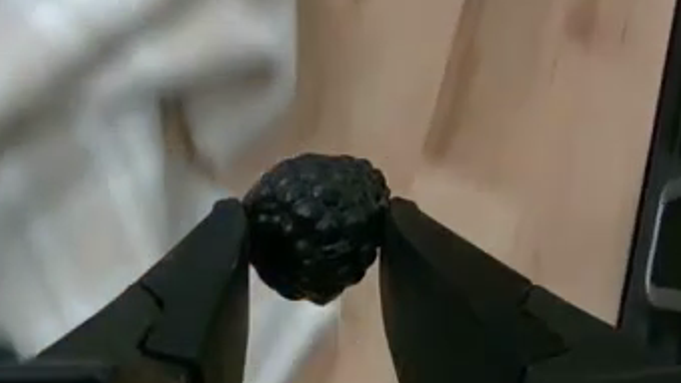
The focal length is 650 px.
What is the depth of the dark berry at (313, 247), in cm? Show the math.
Real size ~ 2.3 cm
Edges: (310, 301), (319, 155)
Size in pixels = sqrt((319 - 310)**2 + (301 - 155)**2) = 146 px
Distance from the camera = focal length * real size / size in pixels = 650 * 2.3 / 146 = 10.2 cm
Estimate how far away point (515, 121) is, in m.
0.245
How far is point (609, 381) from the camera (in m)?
0.048
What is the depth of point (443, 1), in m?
0.246
